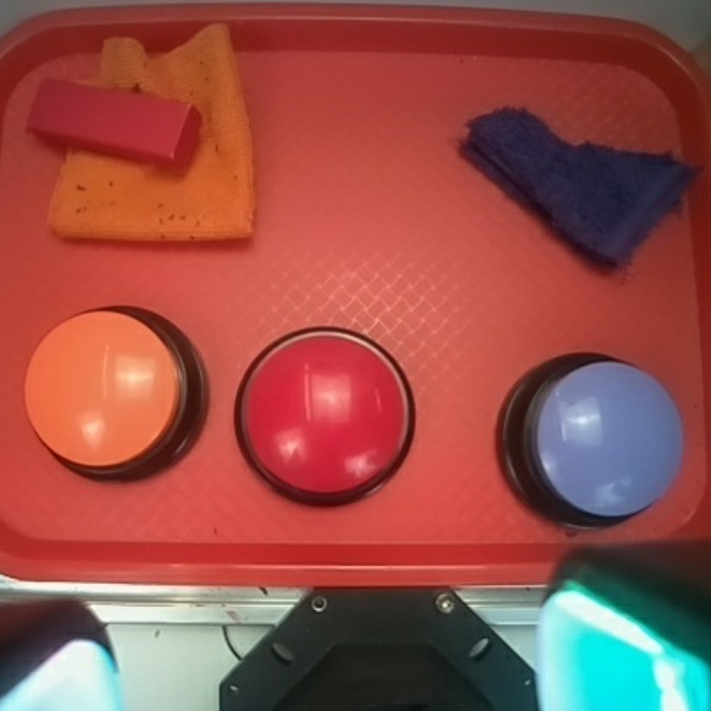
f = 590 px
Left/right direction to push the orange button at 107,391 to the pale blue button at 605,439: right.
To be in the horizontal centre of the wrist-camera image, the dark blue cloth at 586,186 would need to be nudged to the left.
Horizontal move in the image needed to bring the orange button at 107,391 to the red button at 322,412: right.
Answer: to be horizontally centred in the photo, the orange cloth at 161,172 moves right.
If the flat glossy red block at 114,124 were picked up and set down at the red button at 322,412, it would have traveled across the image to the right.
